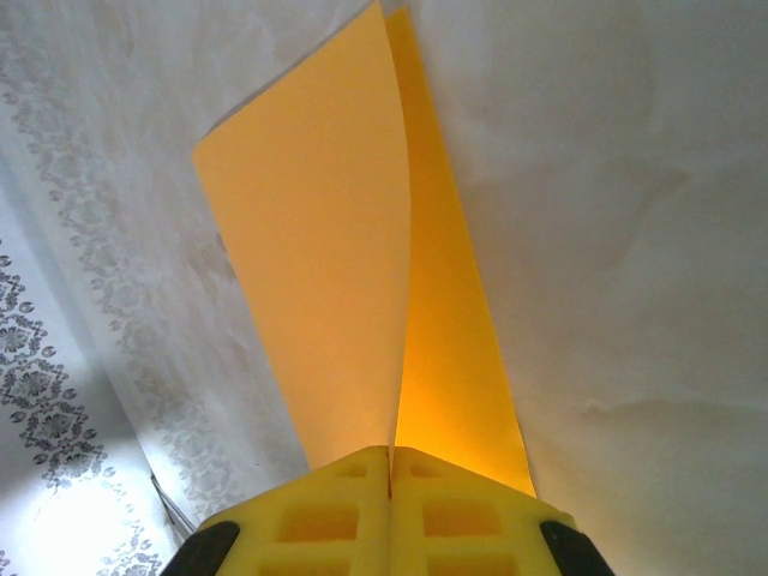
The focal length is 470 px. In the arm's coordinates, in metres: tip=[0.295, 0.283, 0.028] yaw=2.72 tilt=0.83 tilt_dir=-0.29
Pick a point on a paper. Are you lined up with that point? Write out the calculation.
Paper: at (303, 173)
Going straight down, the gripper lands at: (441, 429)
Gap right in the picture ≈ -0.043 m
Gap up in the picture ≈ 0.047 m
Picture right, in the arm's axes = (cos(yaw), sin(yaw)) = (cos(2.72), sin(2.72)) = (-0.912, 0.409)
Picture up, in the arm's axes = (-sin(yaw), cos(yaw)) = (-0.409, -0.912)
Move = gap right × picture right + gap up × picture up = -0.043 × (-0.912, 0.409) + 0.047 × (-0.409, -0.912) = (0.020, -0.060) m
New position = tip + move = (0.295, 0.283) + (0.020, -0.060) = (0.315, 0.223) m
Length of the move = √(0.020² + (-0.060)²) = 0.063 m
Lined up (within 0.02 m)? 0.063 ≥ 0.02, so no
